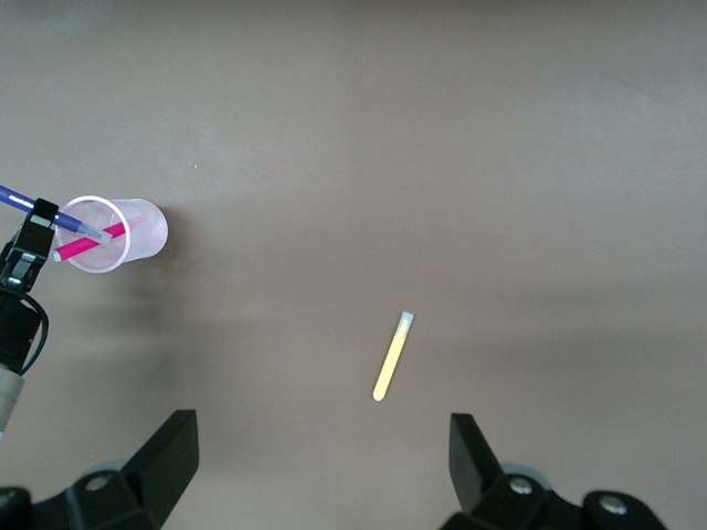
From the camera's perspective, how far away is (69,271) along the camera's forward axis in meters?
0.61

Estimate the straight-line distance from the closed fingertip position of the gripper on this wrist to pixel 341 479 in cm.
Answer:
53.9

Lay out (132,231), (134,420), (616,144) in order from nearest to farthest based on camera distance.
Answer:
(132,231)
(616,144)
(134,420)

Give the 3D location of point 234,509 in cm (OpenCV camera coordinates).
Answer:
(-18.7, 37.4, 65.3)

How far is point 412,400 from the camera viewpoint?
0.61 meters

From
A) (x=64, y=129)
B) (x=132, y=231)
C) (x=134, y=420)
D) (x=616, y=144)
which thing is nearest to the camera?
(x=132, y=231)

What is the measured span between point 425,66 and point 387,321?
0.34 m

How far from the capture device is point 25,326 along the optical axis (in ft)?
1.32

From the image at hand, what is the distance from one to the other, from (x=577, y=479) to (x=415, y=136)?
1.777ft

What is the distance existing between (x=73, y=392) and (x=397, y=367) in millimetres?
487

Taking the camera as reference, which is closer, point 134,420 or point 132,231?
point 132,231

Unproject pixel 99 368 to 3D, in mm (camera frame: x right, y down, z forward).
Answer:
(-380, 151, 629)

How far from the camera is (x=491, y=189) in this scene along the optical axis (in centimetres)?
56.1

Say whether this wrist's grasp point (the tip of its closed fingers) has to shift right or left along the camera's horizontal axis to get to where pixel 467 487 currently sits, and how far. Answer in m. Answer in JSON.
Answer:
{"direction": "right", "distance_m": 0.043}

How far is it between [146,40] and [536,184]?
0.55 metres

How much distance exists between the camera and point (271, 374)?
61.6 cm

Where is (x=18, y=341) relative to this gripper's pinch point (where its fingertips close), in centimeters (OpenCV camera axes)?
(-30.4, 1.0, 23.0)

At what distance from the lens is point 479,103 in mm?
546

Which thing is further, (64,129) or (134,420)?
(134,420)

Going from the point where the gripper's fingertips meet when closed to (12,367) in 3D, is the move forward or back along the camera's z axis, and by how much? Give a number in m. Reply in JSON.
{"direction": "forward", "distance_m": 0.225}

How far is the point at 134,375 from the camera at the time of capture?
62.8 centimetres

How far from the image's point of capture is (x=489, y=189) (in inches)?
22.11

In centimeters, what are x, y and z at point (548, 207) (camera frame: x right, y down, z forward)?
(25.3, -7.9, 56.1)

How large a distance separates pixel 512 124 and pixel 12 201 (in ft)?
1.86

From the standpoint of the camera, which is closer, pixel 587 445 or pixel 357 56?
pixel 357 56

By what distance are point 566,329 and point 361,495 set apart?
38.4 cm

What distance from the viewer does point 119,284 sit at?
60.8 centimetres
